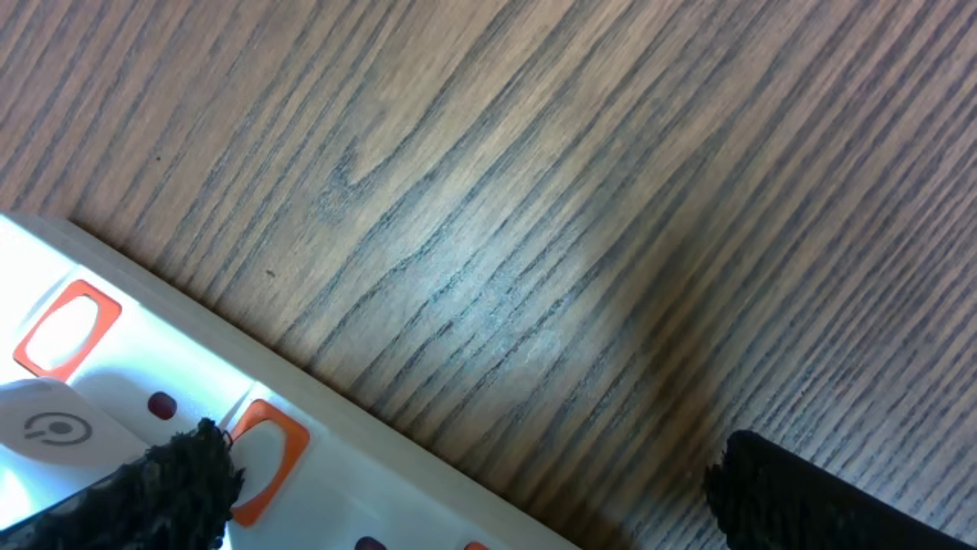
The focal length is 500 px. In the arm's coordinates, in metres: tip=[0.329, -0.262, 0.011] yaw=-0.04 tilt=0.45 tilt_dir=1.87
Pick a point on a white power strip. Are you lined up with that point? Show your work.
White power strip: pixel (368, 494)
Going straight down, the gripper lands at: (498, 421)
Error right in the picture ≈ -0.024 m
Error up in the picture ≈ -0.010 m
Picture right, in the arm's axes = (cos(yaw), sin(yaw)) = (cos(-0.04), sin(-0.04)) = (0.999, -0.040)
Picture up, in the arm's axes = (-sin(yaw), cos(yaw)) = (0.040, 0.999)
Move = error right × picture right + error up × picture up = -0.024 × (0.999, -0.040) + (-0.010) × (0.040, 0.999) = (-0.024, -0.009) m
Goal = tip + move = (0.329, -0.262) + (-0.024, -0.009) = (0.305, -0.271) m
Distance to move = √((-0.024)² + (-0.009)²) = 0.026 m
Lined up (within 0.02 m)? 0.026 ≥ 0.02, so no
